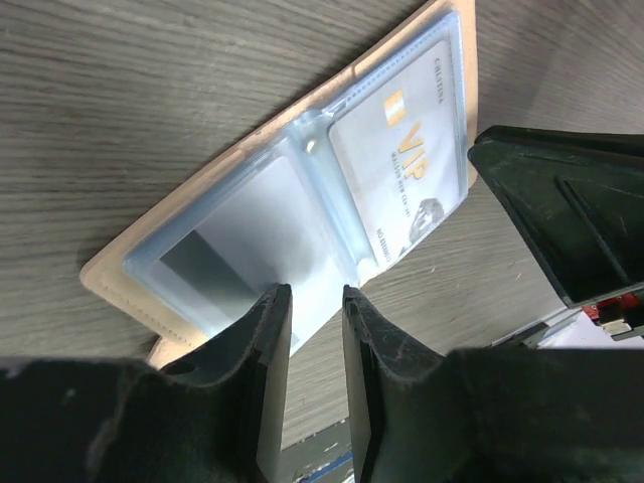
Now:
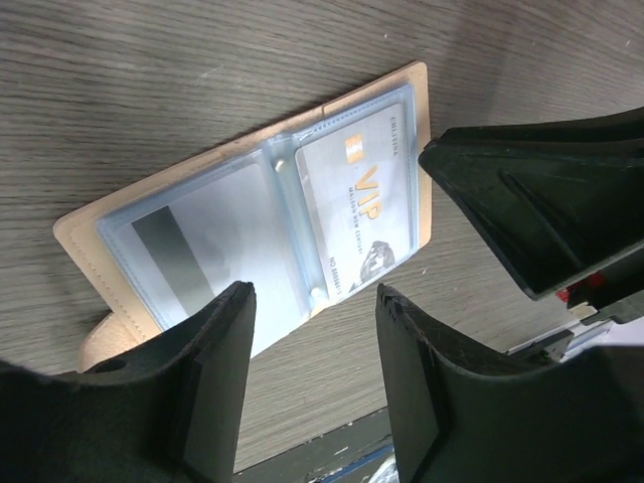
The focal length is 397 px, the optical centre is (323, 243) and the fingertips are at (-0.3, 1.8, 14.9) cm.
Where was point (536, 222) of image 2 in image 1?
[586, 232]
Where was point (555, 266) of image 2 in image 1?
[594, 278]
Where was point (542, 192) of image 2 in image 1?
[596, 203]
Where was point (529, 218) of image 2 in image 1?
[578, 227]
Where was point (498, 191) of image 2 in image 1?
[550, 196]
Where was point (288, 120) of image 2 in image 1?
[314, 92]
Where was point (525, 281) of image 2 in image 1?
[564, 289]
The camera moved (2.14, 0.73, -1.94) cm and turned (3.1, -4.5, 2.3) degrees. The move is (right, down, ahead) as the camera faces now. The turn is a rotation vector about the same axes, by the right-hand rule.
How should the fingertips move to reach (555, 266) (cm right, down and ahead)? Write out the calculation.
Match in image 1: (594, 278)
Lens distortion: small
Without the rotation = (594, 278) rotated by (-3.1, 4.5, -2.3) degrees = (646, 290)
Disparity in x = 646 - 555 = 91 px
Pixels from centre = 646 - 323 = 323 px
Depth = (focal length · move right - pixels from centre · move ahead) / disparity = (397 · 2.14 - 323 · (-1.94)) / 91 = (849.58 - (-626.62)) / 91 = 1476.2 / 91 = 16.2 cm
Right of the camera ≈ 9.6 cm
Down from the camera ≈ 0.9 cm
From the fingertips = (right, down, depth) - fingertips = (9.6, 0.9, 16.2) - (-0.3, 1.8, 14.9) = (9.9, -0.9, 1.3) cm
Between the fingers? no
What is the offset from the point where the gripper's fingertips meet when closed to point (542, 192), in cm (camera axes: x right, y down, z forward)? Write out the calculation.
Match in image 1: (596, 203)
Lens distortion: small
Without the rotation = (596, 203) rotated by (-3.1, 4.5, -2.3) degrees = (642, 211)
Disparity in x = 642 - 542 = 100 px
Pixels from centre = 642 - 323 = 319 px
Depth = (focal length · move right - pixels from centre · move ahead) / disparity = (397 · 2.14 - 319 · (-1.94)) / 100 = (849.58 - (-618.86)) / 100 = 1468.44 / 100 = 14.7 cm
Right of the camera = (x - centre x) · depth / focal length = (542 - 323) · 14.7 / 397 = 8.1 cm
Down from the camera = (y - centre y) · depth / focal length = (192 - 243) · 14.7 / 397 = -1.9 cm
From the fingertips = (right, down, depth) - fingertips = (8.1, -1.9, 14.7) - (-0.3, 1.8, 14.9) = (8.4, -3.7, -0.2) cm
Between the fingers? no
